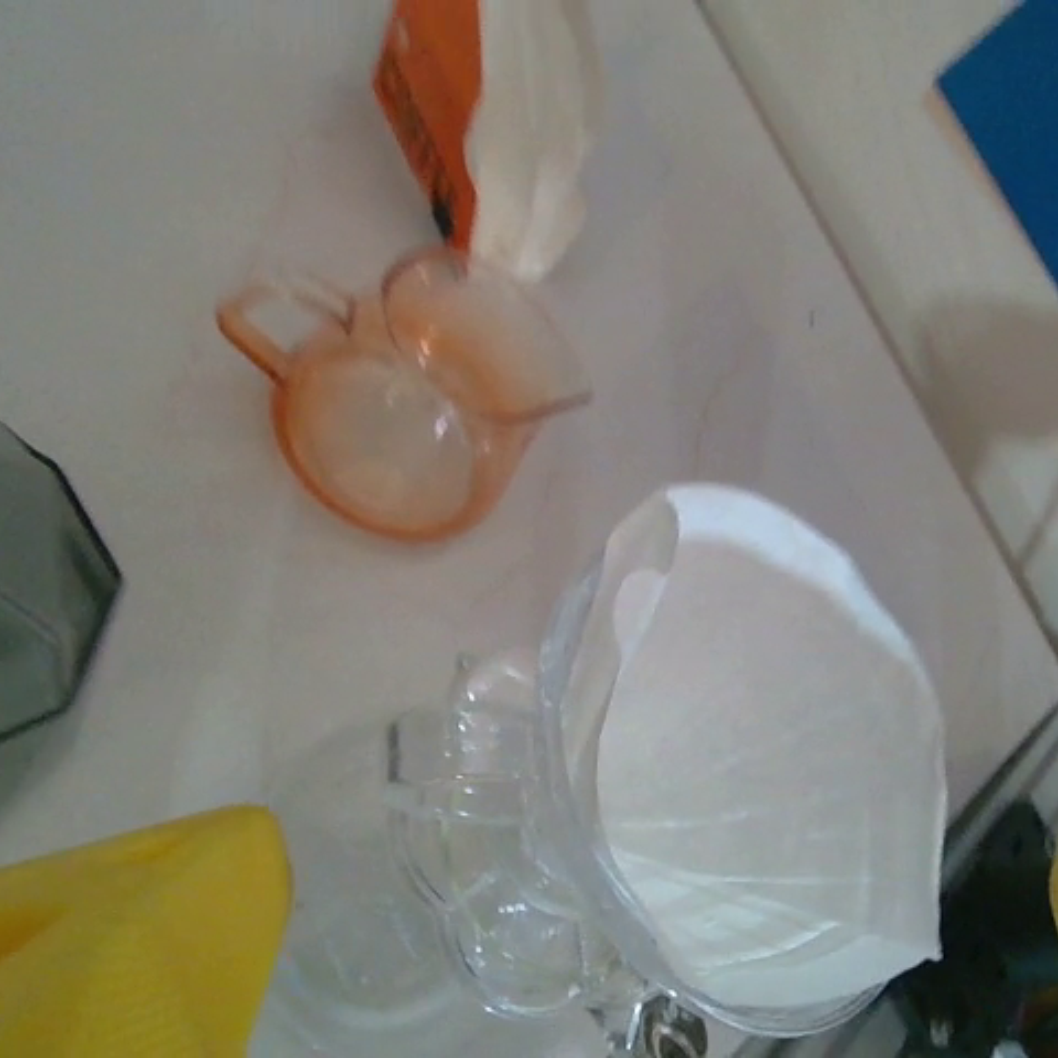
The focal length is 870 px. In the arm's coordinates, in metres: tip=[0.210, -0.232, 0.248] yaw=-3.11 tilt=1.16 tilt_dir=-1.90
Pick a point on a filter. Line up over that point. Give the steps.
Filter: at (768, 750)
Going straight down, the gripper lands at: (160, 1007)
Error right in the picture ≈ 0.078 m
Error up in the picture ≈ 0.045 m
Picture right, in the arm's axes = (cos(yaw), sin(yaw)) = (cos(-3.11), sin(-3.11)) = (-1.000, -0.032)
Picture up, in the arm's axes = (-sin(yaw), cos(yaw)) = (0.032, -1.000)
Move = error right * picture right + error up * picture up = 0.078 * (-1.000, -0.032) + 0.045 * (0.032, -1.000) = (-0.077, -0.047) m
New position = tip + move = (0.210, -0.232) + (-0.077, -0.047) = (0.133, -0.279) m
Length of the move = sqrt((-0.077)^2 + (-0.047)^2) = 0.090 m
Lined up to begin with (within 0.02 m)? 0.090 >= 0.02, so no
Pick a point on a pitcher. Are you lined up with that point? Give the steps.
Pitcher: at (393, 419)
Going straight down, the gripper lands at: (160, 1007)
Error right in the picture ≈ 0.028 m
Error up in the picture ≈ 0.233 m
Picture right, in the arm's axes = (cos(yaw), sin(yaw)) = (cos(-3.11), sin(-3.11)) = (-1.000, -0.032)
Picture up, in the arm's axes = (-sin(yaw), cos(yaw)) = (0.032, -1.000)
Move = error right * picture right + error up * picture up = 0.028 * (-1.000, -0.032) + 0.233 * (0.032, -1.000) = (-0.021, -0.234) m
New position = tip + move = (0.210, -0.232) + (-0.021, -0.234) = (0.189, -0.466) m
Length of the move = sqrt((-0.021)^2 + (-0.234)^2) = 0.235 m
Lined up (within 0.02 m)? 0.235 >= 0.02, so no
